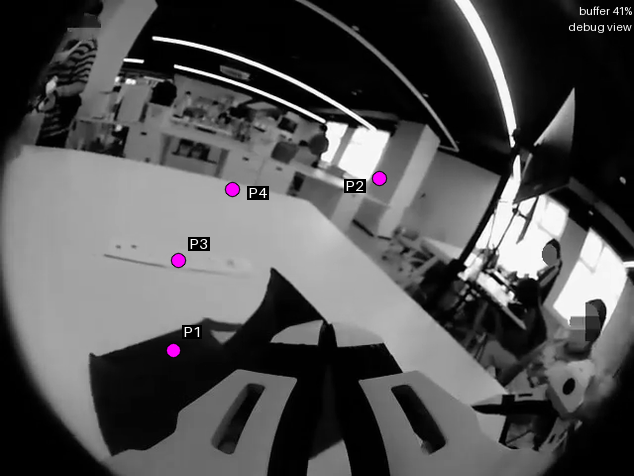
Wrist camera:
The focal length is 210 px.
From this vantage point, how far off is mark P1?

0.17 metres

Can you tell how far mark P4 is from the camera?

0.74 metres

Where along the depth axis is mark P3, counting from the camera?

0.30 metres

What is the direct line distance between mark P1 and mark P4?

0.68 metres

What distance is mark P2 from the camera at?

4.22 metres

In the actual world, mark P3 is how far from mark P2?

4.32 metres

